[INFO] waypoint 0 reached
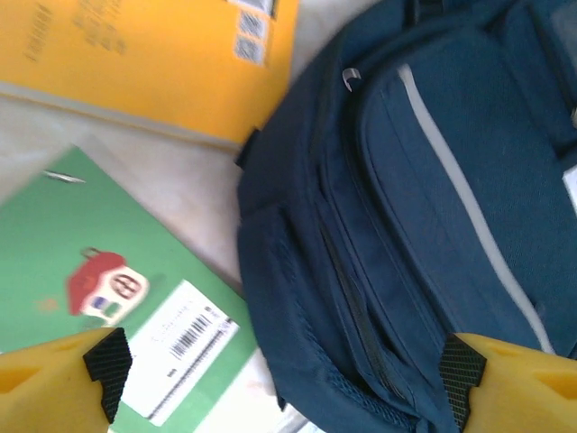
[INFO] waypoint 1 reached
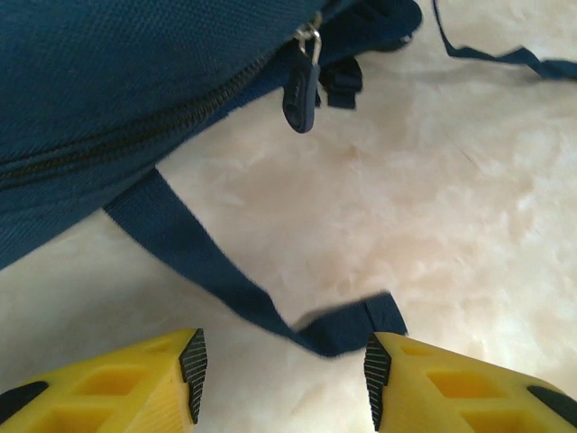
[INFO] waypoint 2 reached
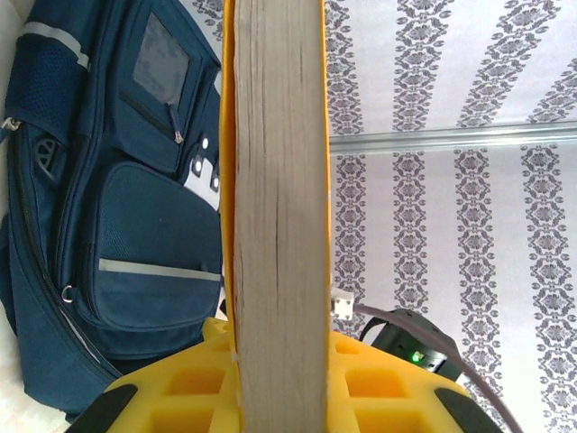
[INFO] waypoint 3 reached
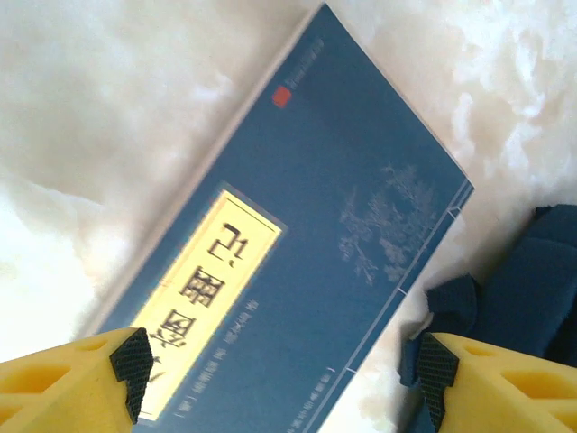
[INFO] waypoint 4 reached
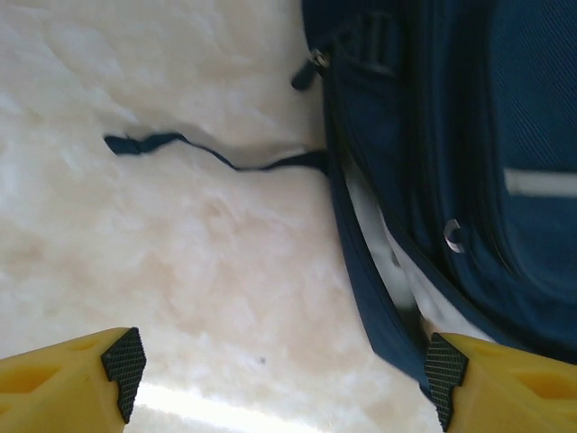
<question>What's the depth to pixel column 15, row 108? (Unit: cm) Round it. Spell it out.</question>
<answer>Twenty-one centimetres</answer>
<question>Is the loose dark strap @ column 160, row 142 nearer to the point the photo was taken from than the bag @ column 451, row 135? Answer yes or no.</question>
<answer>No</answer>
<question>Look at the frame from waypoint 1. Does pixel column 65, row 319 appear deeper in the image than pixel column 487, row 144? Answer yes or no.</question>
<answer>No</answer>
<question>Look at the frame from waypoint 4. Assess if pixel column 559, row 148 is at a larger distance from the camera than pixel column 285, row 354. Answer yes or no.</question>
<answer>No</answer>
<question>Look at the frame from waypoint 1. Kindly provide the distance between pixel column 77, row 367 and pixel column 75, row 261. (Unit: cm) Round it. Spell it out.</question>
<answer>Fifteen centimetres</answer>
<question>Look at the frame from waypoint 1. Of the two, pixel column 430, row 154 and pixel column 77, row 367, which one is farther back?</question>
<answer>Pixel column 430, row 154</answer>
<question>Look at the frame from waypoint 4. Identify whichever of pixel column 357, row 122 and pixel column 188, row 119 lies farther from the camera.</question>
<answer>Pixel column 188, row 119</answer>
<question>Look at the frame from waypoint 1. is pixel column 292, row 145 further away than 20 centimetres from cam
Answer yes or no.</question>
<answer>Yes</answer>
